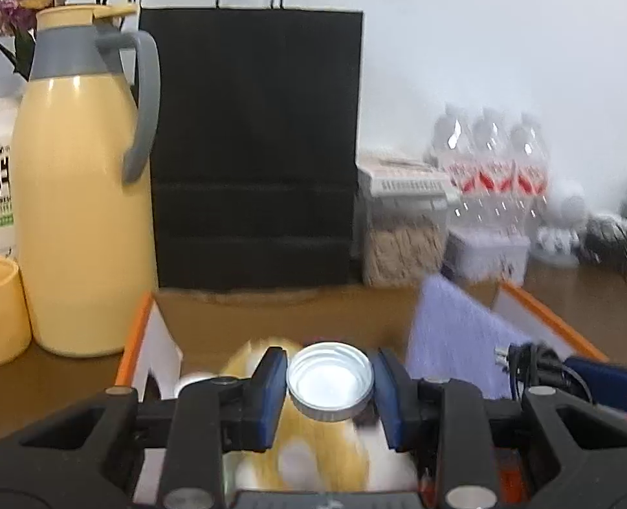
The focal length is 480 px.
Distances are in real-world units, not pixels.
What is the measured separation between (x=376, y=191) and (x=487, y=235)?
199 millimetres

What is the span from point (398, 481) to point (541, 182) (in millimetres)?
563

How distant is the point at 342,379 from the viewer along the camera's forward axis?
133 mm

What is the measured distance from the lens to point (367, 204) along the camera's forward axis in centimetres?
55.5

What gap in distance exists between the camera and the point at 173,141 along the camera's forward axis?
20.24 inches

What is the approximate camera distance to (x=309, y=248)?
56.9cm

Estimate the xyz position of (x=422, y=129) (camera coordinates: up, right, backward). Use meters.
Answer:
(0.180, 0.156, -0.664)

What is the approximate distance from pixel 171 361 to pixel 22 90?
45.6 cm

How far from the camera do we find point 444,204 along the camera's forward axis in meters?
0.541

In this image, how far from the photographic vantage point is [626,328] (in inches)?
19.38

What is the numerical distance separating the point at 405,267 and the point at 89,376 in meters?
0.379

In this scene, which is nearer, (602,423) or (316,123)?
(602,423)

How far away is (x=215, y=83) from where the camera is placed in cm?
50.2

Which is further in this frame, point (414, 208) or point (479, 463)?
point (414, 208)

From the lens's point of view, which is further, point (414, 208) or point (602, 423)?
point (414, 208)

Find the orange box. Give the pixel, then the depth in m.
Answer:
(549, 320), 0.367 m

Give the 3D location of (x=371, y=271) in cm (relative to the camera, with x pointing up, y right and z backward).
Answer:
(-2.1, 7.1, -58.6)

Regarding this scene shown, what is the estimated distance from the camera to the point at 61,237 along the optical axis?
37.4 centimetres
